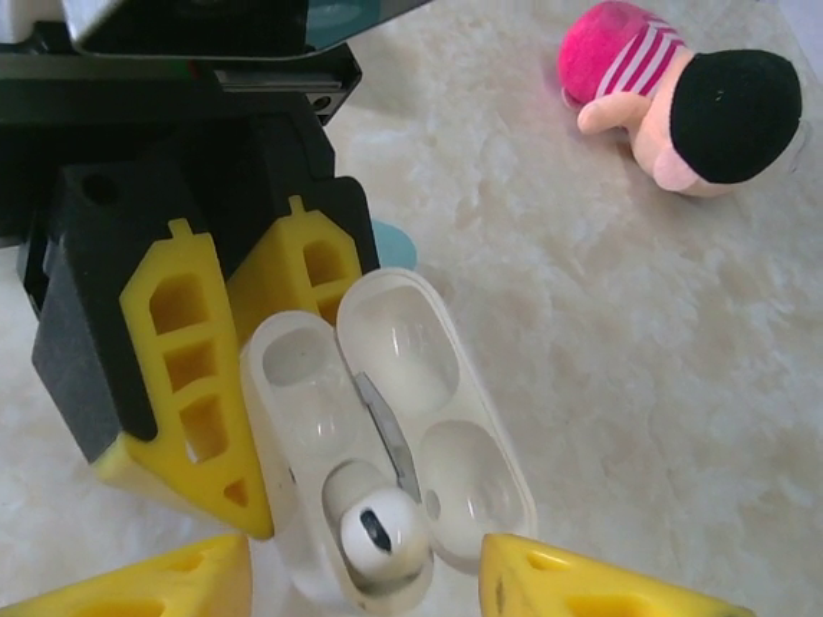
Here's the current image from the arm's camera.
How far up or down in the gripper frame must the TCP shift to be aligned with the white earbud, in mm? No need to be exact.

Go 3mm up.

Sideways move to line up with the charging case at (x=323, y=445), please. Report lengths in mm. No need to be exact.

Best guess: 8mm left.

Find the distance between the white earbud and the camera. Report lengths in mm. No need to be exact.

96mm, roughly.

Give the horizontal offset in the image from the fingertips to the white earbud. Report lengths in mm. No need to be exact.

I'd say 3mm right.

how much further forward from the jaw tips to the charging case
Report lengths in mm. No need to be exact.

Roughly 18mm ahead of the tips.

Vertically, in the tool's frame, how far is it from the tool tip's line to the charging case, in mm? No need to be exact.

11mm up in the tool frame.

